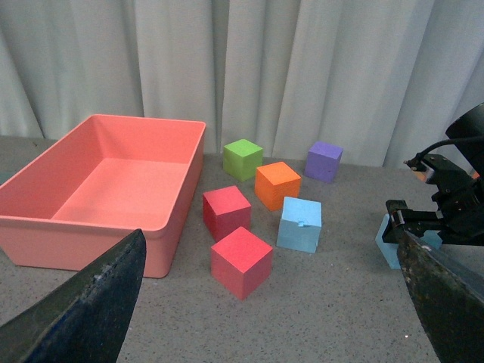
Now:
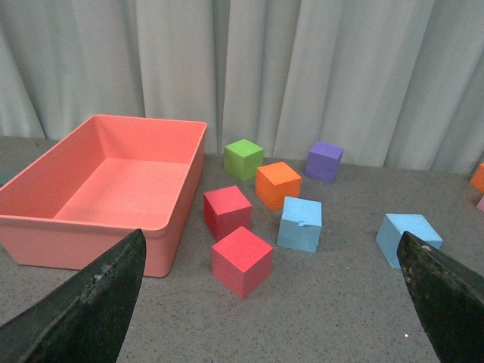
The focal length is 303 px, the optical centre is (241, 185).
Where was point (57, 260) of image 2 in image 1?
[55, 261]
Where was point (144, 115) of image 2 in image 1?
[143, 114]
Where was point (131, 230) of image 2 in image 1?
[131, 230]
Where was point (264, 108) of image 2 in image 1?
[263, 108]
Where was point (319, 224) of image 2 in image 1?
[319, 225]
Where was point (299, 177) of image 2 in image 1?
[298, 177]
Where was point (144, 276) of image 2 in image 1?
[144, 277]
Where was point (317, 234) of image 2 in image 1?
[316, 235]
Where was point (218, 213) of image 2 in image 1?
[217, 213]
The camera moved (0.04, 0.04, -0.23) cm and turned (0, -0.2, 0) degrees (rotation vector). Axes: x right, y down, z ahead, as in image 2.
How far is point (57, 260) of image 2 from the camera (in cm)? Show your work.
Same point in image 1: (55, 261)
Lens distortion: small
Without the rotation = (55, 261) rotated by (0, 0.2, 0) degrees = (56, 261)
Disparity in x = 56 - 57 = -1 px, too small to triangulate
Depth: about 41.0 cm
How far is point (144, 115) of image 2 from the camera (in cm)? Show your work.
Same point in image 1: (143, 114)
Lens distortion: small
Without the rotation = (143, 114) rotated by (0, 0.2, 0) degrees = (144, 114)
Disparity in y = 114 - 115 = -1 px, too small to triangulate
Depth: about 72.5 cm
